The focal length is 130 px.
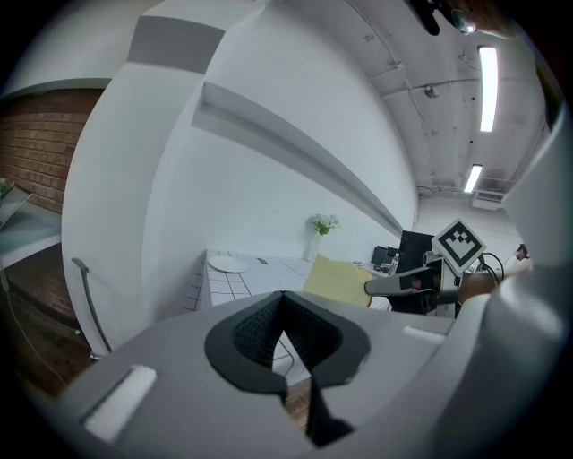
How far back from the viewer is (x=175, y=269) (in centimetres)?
52.1

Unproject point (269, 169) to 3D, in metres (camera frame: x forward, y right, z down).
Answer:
(0.674, -0.084, -0.308)

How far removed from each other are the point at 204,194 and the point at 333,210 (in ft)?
2.772

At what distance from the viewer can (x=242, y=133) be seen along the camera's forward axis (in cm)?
56.5

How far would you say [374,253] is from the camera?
152.1 centimetres

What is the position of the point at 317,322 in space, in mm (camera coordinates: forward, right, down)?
(69, 19, 55)

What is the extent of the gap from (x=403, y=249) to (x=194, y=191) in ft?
5.390

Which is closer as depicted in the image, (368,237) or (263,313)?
(263,313)

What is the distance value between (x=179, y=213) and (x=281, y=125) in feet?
2.048

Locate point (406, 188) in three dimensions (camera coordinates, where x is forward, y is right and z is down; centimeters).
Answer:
(170.6, 197.5, -64.4)

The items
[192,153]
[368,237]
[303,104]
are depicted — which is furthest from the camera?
[368,237]

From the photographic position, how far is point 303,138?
62.0 centimetres

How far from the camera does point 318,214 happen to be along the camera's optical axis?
89.3 cm

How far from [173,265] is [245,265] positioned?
14.44 inches

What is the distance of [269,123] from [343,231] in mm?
951

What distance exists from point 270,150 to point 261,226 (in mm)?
412

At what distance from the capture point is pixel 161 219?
46.1cm

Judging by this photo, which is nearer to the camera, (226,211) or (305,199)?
(226,211)

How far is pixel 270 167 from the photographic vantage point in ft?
2.218

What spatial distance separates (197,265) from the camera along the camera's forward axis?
57.8cm

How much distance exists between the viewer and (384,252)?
4.732 feet

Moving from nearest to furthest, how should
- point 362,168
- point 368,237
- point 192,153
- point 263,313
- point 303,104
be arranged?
point 263,313 < point 192,153 < point 303,104 < point 362,168 < point 368,237
